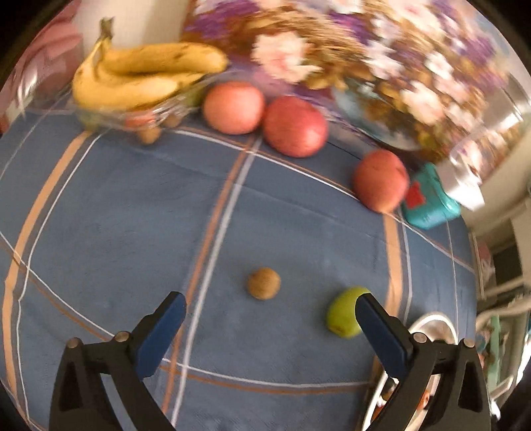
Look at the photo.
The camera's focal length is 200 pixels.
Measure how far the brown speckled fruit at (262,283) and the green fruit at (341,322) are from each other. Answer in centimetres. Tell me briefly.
The brown speckled fruit at (262,283) and the green fruit at (341,322) are 7.4 cm apart.
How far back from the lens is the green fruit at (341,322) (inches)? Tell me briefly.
Looking through the camera, the green fruit at (341,322) is about 5.8 in away.
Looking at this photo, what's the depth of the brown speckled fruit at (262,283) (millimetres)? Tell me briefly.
The depth of the brown speckled fruit at (262,283) is 150 mm.
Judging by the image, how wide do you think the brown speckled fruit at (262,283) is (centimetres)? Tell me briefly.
The estimated width of the brown speckled fruit at (262,283) is 2.6 cm.
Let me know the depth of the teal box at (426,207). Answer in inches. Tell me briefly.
The range from the camera to the teal box at (426,207) is 9.0 in.
